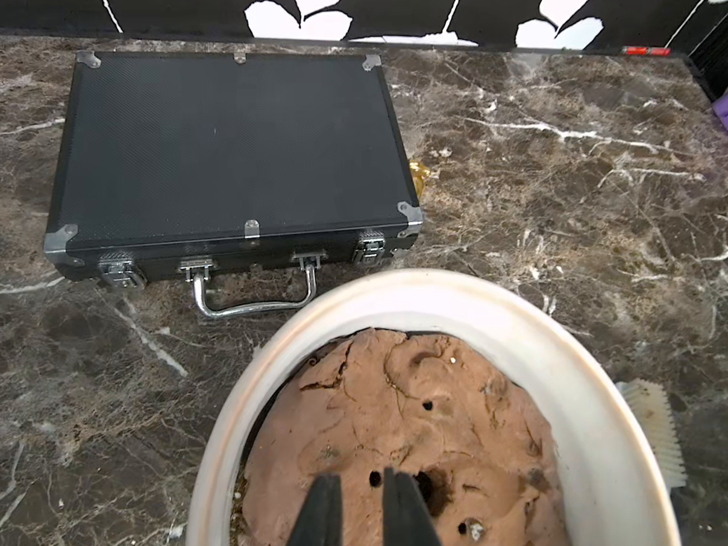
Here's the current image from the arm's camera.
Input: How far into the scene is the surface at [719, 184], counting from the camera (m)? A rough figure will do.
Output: 0.53 meters
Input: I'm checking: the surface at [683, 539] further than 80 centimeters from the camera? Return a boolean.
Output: false
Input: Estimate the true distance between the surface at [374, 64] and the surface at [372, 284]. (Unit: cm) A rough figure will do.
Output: 31 centimeters
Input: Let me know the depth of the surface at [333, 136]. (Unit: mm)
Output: 377 millimeters
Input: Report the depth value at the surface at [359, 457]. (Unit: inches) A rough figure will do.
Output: 8 inches
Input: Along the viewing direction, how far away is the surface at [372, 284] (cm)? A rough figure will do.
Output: 20 centimeters
